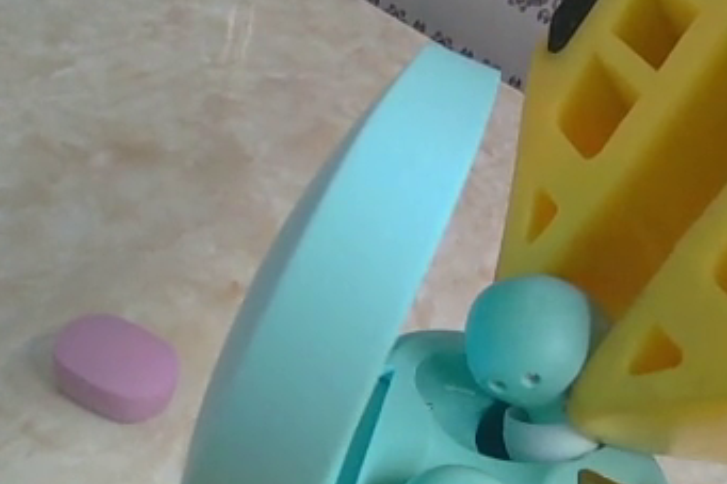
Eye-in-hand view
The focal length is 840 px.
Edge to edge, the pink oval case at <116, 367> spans 6.0 centimeters.
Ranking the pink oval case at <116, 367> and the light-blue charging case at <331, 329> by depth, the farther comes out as the pink oval case.
